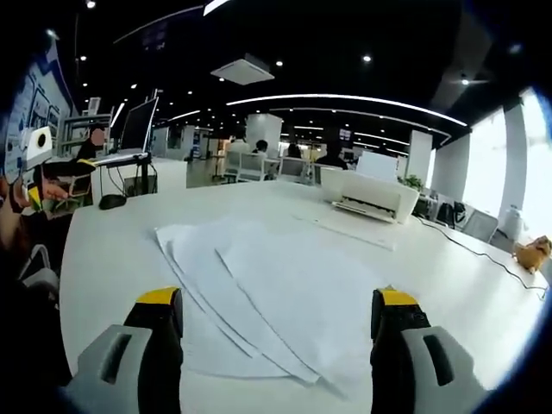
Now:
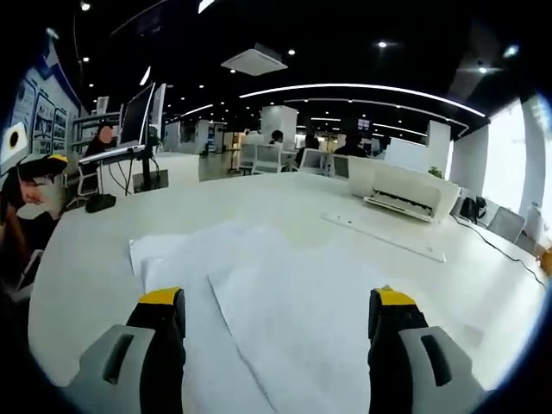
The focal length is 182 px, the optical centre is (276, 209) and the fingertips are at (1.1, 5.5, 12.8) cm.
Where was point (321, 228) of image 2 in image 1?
[294, 224]
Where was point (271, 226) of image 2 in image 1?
[256, 222]
